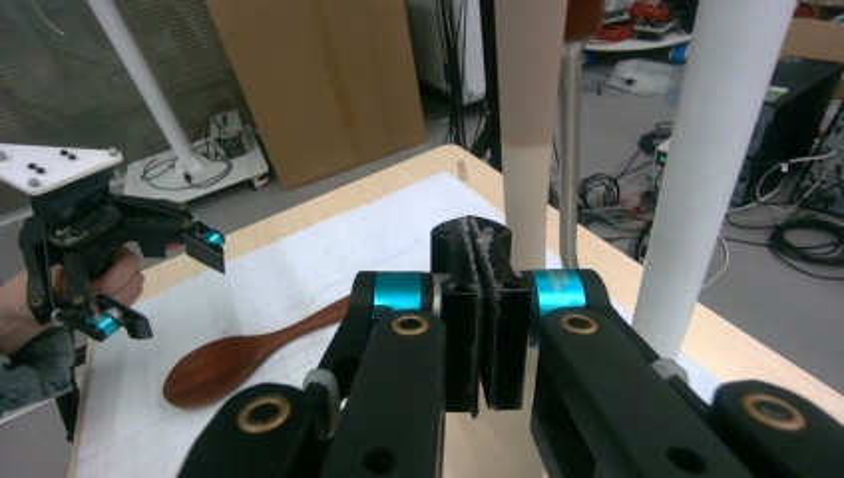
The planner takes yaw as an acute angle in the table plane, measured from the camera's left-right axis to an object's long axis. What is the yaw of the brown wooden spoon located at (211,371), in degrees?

23

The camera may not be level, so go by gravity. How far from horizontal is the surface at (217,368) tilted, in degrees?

9

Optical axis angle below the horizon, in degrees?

37

